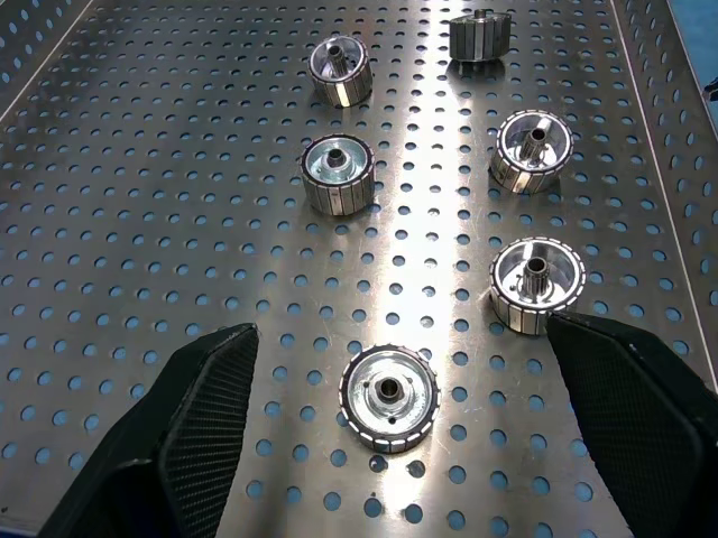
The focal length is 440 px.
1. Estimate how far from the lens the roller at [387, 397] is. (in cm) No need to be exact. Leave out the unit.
17
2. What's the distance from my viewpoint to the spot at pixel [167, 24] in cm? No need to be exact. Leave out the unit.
32
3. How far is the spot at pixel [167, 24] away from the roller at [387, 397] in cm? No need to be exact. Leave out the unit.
31
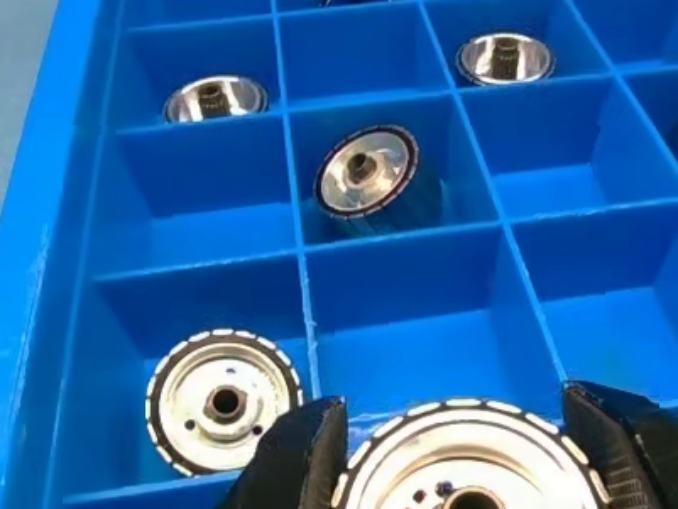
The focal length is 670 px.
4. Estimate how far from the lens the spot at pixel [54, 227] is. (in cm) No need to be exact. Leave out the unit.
16
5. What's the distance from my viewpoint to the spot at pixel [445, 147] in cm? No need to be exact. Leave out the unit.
23
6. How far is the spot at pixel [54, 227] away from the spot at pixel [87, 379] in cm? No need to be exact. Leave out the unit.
4
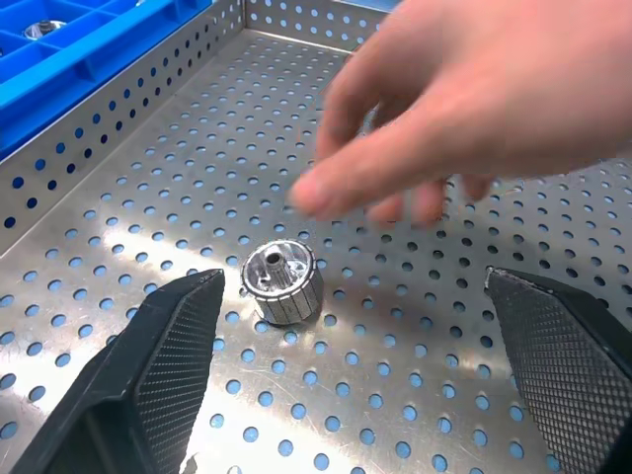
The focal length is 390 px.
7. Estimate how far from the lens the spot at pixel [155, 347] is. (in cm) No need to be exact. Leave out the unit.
6
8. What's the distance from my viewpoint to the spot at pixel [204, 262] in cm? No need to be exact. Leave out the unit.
22
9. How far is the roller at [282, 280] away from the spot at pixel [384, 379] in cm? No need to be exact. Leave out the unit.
7
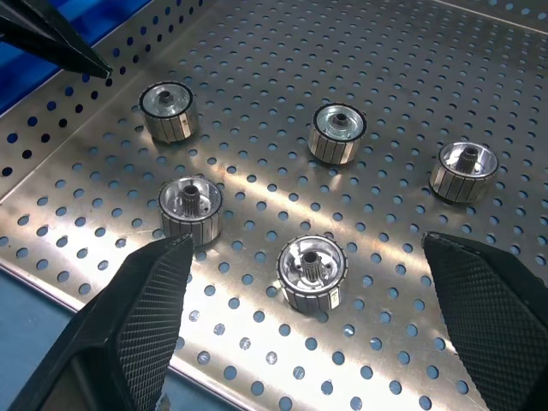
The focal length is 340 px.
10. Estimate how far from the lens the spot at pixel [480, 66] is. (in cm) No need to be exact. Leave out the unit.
33
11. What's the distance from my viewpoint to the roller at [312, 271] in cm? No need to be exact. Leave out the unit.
18
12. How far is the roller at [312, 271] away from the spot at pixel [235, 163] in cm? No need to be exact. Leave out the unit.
11
